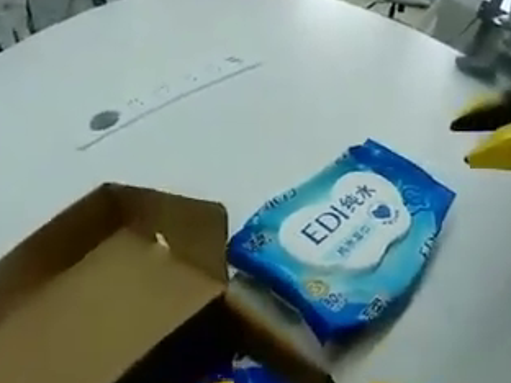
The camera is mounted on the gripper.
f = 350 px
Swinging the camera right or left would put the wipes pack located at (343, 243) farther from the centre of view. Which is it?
Left
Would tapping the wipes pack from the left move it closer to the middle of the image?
No
